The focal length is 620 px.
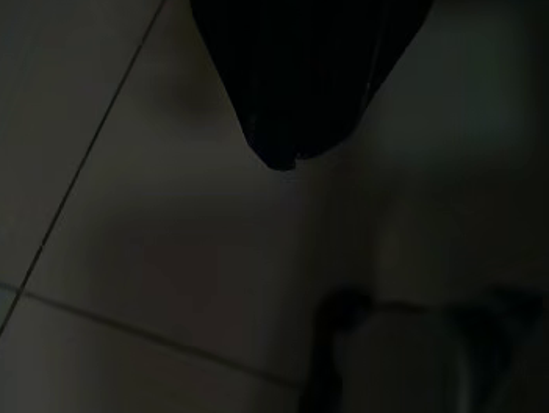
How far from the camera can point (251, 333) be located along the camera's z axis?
58.1 centimetres

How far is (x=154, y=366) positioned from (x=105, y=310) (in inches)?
2.86

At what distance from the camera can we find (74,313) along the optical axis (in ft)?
1.916

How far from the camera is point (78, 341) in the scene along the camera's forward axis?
573mm

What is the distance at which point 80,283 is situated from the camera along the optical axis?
596 mm

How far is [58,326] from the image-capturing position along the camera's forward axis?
22.77 inches

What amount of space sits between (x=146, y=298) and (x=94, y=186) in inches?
5.28

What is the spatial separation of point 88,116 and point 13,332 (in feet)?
0.804

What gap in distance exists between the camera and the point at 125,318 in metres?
0.583

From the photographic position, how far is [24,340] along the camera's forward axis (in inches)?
22.50

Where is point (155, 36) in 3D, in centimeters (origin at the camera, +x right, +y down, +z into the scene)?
(-13.8, -19.6, 72.5)

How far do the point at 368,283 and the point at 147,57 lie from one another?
356 millimetres

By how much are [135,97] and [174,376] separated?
30.9 cm

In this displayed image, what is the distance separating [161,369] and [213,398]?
0.178 ft

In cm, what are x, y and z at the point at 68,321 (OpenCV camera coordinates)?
(-19.7, 11.0, 58.1)

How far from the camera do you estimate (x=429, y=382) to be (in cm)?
24.2

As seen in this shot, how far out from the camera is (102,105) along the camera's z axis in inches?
26.93

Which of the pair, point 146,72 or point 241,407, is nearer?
point 241,407

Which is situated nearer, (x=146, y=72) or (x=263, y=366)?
(x=263, y=366)

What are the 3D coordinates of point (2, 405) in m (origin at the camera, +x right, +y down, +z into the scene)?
(-0.248, 0.182, 0.547)
